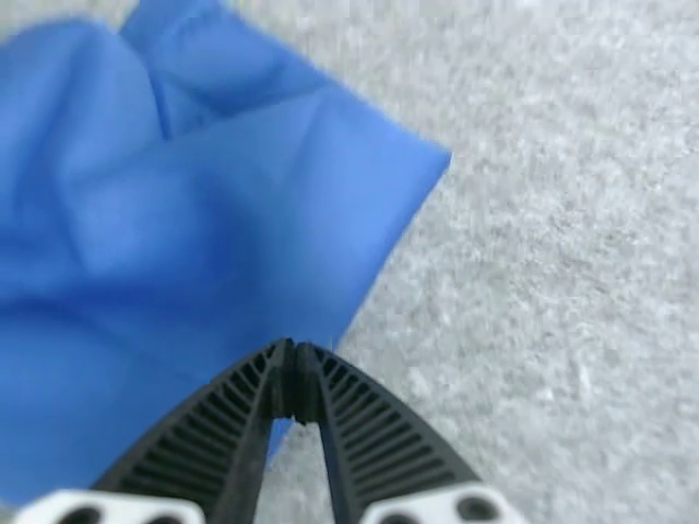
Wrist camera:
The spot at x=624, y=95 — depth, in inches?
Approx. 8.3 inches

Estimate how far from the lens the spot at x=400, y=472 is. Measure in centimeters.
Approx. 8.5 centimeters

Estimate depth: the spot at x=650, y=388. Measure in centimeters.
Approx. 16.5 centimeters

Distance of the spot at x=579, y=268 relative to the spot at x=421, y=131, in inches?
Approx. 3.3 inches

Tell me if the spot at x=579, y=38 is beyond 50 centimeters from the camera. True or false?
False

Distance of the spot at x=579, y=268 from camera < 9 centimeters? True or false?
False

